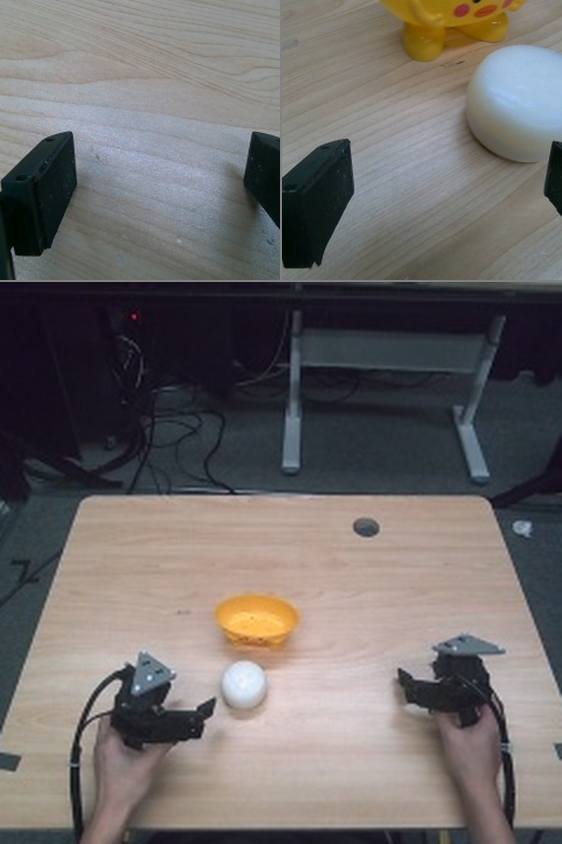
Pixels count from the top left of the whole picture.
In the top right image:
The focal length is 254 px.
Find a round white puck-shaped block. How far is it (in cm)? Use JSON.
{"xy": [530, 98], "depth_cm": 12.4}
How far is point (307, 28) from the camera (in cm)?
19.7
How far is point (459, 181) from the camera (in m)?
0.138
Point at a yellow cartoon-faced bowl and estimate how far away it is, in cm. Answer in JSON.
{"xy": [451, 24], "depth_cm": 16.1}
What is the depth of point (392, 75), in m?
0.176
